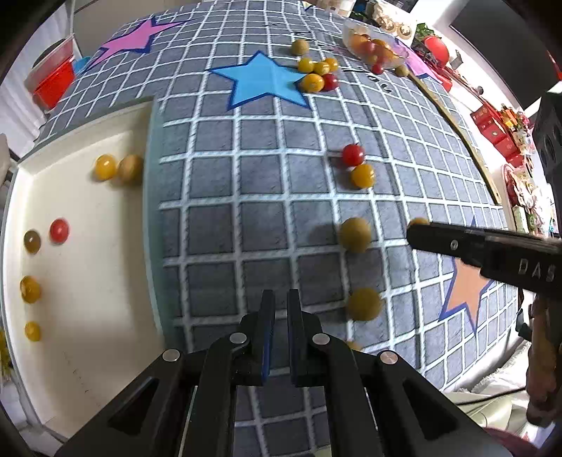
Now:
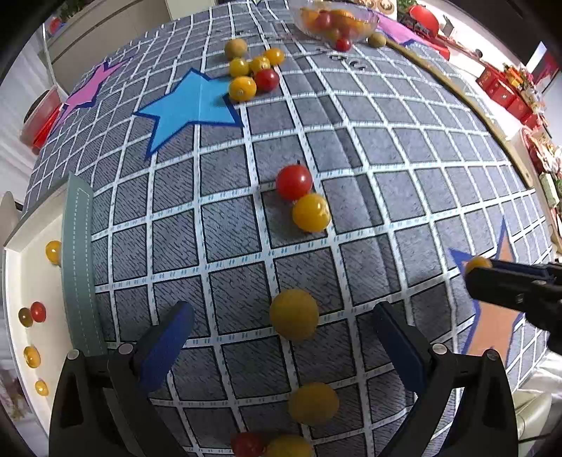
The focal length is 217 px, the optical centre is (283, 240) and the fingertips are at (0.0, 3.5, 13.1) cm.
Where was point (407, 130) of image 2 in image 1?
[416, 143]
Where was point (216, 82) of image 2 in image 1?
[285, 69]
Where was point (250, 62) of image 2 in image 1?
[315, 63]
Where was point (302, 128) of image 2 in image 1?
[353, 124]
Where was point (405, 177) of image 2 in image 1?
[412, 172]
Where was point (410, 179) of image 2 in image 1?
[415, 174]
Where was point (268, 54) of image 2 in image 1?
[329, 61]
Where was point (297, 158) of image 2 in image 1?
[350, 142]
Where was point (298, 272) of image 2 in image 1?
[352, 211]
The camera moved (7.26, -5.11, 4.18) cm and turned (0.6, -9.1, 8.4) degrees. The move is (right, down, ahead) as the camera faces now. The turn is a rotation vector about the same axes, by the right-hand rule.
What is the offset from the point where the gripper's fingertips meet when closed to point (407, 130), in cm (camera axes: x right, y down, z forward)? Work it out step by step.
In image 1: (416, 143)
Lens distortion: too large to triangulate
Estimated depth ≈ 15.1 cm
Right of the camera ≈ 11.1 cm
Down from the camera ≈ -9.7 cm
From the fingertips = (right, down, depth) - fingertips = (11.1, -9.7, 15.1) - (0.0, 3.5, 13.1) = (11.1, -13.2, 2.0) cm
Would the fingertips close on that exact spot? no
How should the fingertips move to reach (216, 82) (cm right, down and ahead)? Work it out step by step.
In image 1: (285, 69)
Lens distortion: too large to triangulate
Estimated depth ≈ 16.8 cm
Right of the camera ≈ -6.7 cm
Down from the camera ≈ -15.9 cm
From the fingertips = (right, down, depth) - fingertips = (-6.7, -15.9, 16.8) - (0.0, 3.5, 13.1) = (-6.7, -19.4, 3.7) cm
Would the fingertips close on that exact spot? no
